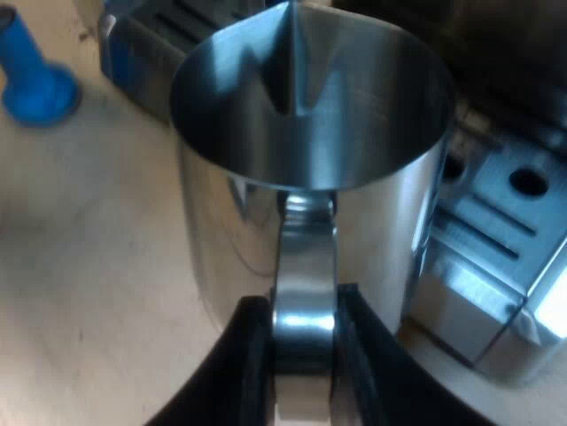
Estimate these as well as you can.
How far does the shiny metal mug @ [310, 160] lie from the point of view of this shot in centimetres?
21.8 centimeters
How far away from the viewer does the blue tamper @ [31, 80] sit in centimetres?
35.9 centimeters
The shiny metal mug @ [310, 160] and the blue tamper @ [31, 80]: distance in centimetres?
23.7 centimeters
I want to know how far the metal box @ [151, 35] is from the camera. I need it in centimetres.
33.5 centimeters
So how far is the metal box @ [151, 35] from the wooden table @ [89, 266] in centimetres?
14.5 centimeters
What is the depth value of the surface at [92, 98] in centimetres?
38.9 centimeters
Camera distance of the wooden table @ [89, 266] in centimetres?
32.0 centimeters
